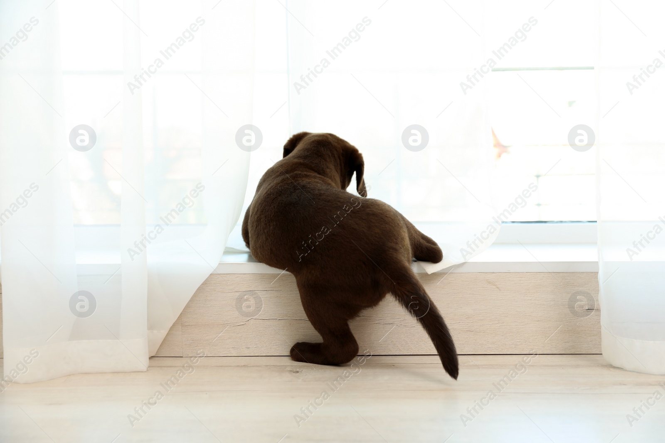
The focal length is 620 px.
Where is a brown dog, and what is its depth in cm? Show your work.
Pixel: (340, 245)
Edges: (284, 146), (454, 377)
Apparent size = √((454 − 284)² + (377 − 146)²) = 287 px
Physical size ≈ 50.0 cm
Depth = focal length × physical size ÷ apparent size = 620 × 50.0 ÷ 287 = 108.0 cm
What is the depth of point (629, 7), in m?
1.098
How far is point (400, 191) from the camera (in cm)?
131.7
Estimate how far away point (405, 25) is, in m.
1.276
